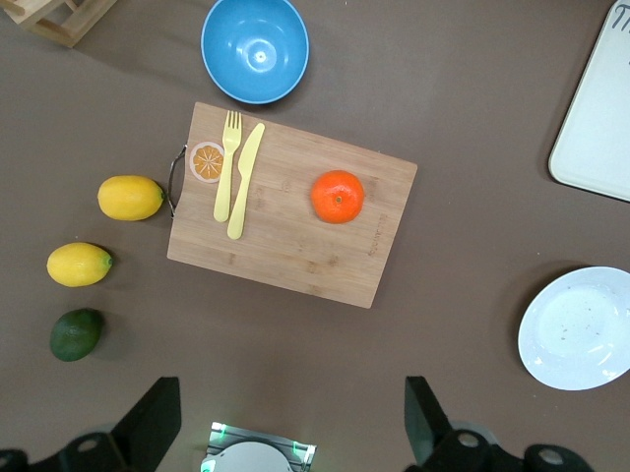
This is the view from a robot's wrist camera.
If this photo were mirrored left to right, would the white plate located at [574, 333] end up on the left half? Yes.
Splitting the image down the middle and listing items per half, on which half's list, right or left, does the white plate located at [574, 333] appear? Right.
